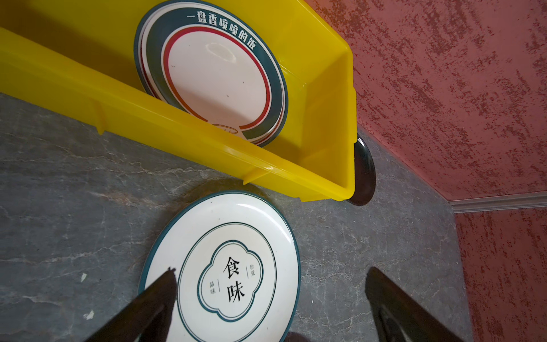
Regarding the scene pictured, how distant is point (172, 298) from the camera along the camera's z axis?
0.092 meters

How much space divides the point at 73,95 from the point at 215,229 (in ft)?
0.530

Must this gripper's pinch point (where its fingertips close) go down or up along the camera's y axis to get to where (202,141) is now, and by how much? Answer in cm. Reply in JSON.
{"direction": "up", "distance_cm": 7.1}

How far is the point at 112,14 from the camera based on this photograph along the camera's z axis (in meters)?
0.216

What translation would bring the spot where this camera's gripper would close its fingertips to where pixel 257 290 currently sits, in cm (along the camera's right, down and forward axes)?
(-1.7, 8.6, 13.9)

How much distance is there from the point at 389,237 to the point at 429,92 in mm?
291

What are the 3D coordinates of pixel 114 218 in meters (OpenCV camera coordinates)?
(-0.149, 0.043, 0.182)

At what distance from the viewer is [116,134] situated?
198 millimetres

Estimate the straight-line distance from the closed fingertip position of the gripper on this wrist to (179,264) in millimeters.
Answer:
143

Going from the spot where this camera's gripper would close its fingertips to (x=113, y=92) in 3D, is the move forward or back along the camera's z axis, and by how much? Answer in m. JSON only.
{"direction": "forward", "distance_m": 0.025}

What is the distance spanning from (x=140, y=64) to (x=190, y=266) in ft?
0.653

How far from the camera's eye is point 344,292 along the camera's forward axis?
0.315 metres

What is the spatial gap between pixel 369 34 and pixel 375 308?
0.376 meters

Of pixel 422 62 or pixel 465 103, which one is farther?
pixel 465 103

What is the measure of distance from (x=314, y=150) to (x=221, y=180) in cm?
14.5

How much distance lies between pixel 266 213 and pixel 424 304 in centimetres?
45.6

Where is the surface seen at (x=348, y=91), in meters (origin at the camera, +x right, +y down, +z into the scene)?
(0.111, -0.105, 0.278)

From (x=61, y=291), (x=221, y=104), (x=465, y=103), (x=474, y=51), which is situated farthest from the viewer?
(x=465, y=103)

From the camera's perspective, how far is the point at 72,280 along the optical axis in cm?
15.8

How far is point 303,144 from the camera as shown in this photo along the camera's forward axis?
324 millimetres

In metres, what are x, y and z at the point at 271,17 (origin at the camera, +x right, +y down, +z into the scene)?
(0.000, -0.207, 0.281)

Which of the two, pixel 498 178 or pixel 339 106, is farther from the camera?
pixel 498 178

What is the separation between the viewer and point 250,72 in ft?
0.938

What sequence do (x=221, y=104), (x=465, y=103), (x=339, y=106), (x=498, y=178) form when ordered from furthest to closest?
(x=498, y=178)
(x=465, y=103)
(x=339, y=106)
(x=221, y=104)

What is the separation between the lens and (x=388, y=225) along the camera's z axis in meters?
0.433

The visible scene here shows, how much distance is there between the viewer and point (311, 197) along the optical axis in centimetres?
25.7

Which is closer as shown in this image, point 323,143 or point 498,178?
point 323,143
